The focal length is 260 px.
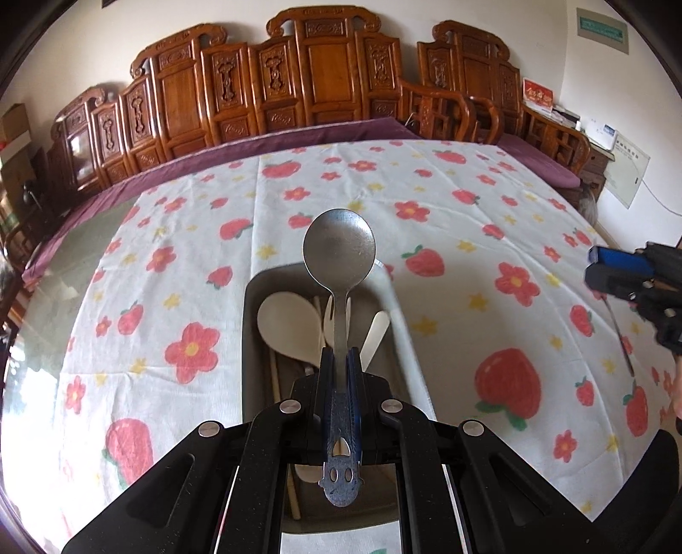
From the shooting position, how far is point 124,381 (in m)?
0.21

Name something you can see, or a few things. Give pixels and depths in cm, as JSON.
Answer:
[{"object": "grey utensil box", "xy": [252, 298], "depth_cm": 21.6}, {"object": "cream spoon", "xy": [290, 324], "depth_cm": 22.0}, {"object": "grey metal spoon", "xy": [339, 247], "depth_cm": 15.7}]

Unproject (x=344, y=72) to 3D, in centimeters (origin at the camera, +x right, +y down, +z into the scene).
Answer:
(1.6, -98.5, 88.4)

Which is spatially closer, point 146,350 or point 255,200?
point 146,350

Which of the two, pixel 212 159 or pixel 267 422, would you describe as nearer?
pixel 267 422

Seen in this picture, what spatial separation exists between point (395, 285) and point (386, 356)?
8.6 centimetres

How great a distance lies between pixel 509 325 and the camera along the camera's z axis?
241mm

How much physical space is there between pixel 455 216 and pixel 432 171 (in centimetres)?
15.5

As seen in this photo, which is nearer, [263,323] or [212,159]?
[263,323]

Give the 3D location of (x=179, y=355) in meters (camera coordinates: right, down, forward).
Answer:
(-0.169, 0.069, 0.232)

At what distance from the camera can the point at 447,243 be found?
323 millimetres

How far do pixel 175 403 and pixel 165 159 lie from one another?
4.174 ft

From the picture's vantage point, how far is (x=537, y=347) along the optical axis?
22.0 centimetres

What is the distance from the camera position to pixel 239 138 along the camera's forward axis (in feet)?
3.28

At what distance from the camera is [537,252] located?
313 mm

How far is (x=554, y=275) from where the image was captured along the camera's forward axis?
0.929ft

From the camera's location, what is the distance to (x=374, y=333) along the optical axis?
0.743ft

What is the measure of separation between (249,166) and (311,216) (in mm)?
261
